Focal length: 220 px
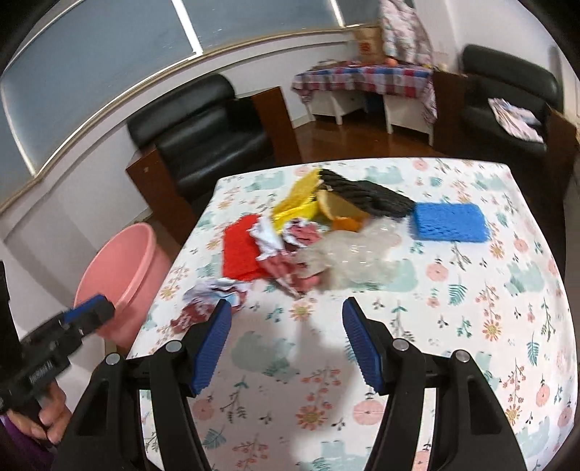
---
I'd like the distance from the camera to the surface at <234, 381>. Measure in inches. 6.5 in
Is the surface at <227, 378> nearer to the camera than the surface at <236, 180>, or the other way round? the surface at <227, 378>
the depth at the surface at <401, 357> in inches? 2.6 in
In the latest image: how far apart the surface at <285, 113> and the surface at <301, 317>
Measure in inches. 46.7 in
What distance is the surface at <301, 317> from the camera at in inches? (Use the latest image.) 7.6 in
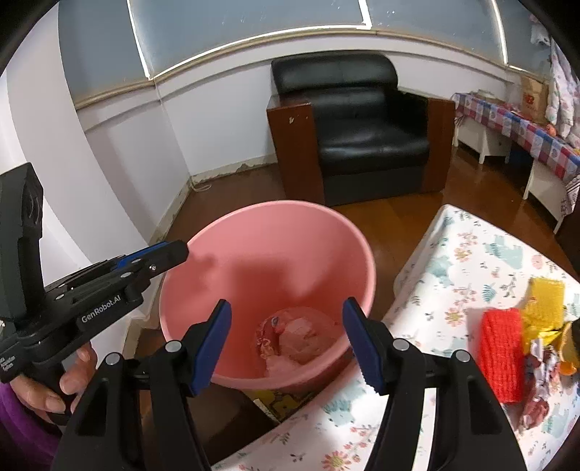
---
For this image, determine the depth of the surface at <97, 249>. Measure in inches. 21.5 in
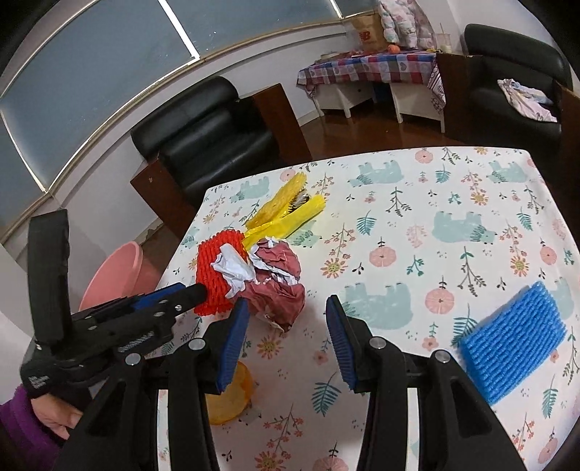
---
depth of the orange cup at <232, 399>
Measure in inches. 5.1 in
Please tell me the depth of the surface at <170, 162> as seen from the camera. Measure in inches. 47.4 in
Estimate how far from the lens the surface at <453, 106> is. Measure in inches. 30.8 in
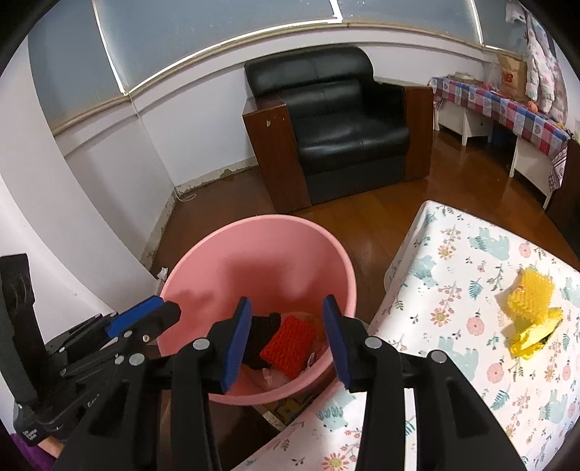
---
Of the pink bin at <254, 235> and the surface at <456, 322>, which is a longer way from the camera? the pink bin at <254, 235>
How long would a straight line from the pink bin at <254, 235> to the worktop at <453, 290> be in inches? 10.1 in
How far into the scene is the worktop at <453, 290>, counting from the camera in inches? 7.4 in
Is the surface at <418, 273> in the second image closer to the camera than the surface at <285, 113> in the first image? yep
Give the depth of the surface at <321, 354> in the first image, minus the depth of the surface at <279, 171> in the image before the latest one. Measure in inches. -5.9 in
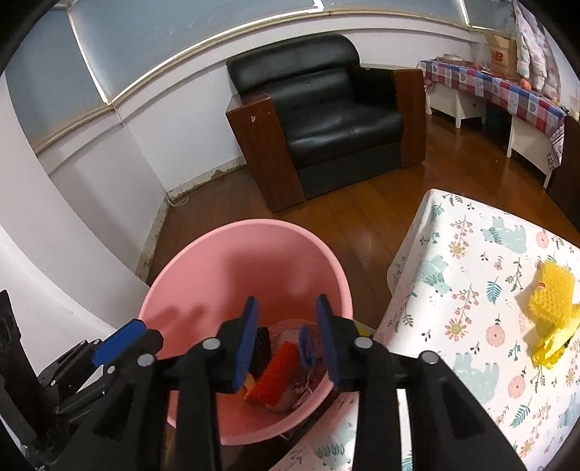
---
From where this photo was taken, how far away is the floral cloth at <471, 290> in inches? 5.9 in
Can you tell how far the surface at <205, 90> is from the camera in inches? 45.0 in
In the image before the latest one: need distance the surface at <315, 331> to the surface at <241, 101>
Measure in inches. 60.0 in
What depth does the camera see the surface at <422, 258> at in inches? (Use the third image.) 6.2 in
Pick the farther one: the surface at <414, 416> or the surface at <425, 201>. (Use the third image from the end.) the surface at <425, 201>
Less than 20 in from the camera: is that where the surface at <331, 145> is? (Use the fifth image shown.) nope
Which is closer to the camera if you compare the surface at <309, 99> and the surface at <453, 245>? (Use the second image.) the surface at <453, 245>
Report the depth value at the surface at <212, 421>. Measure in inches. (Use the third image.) 4.7 in
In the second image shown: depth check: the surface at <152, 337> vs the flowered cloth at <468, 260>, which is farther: the surface at <152, 337>
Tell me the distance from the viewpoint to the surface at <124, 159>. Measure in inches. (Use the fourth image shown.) 40.7 in
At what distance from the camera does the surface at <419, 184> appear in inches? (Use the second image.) 39.4 in
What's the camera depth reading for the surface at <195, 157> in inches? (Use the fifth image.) 58.2 in
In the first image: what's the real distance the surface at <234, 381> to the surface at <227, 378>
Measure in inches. 0.3 in
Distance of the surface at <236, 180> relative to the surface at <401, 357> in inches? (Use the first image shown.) 14.7 in
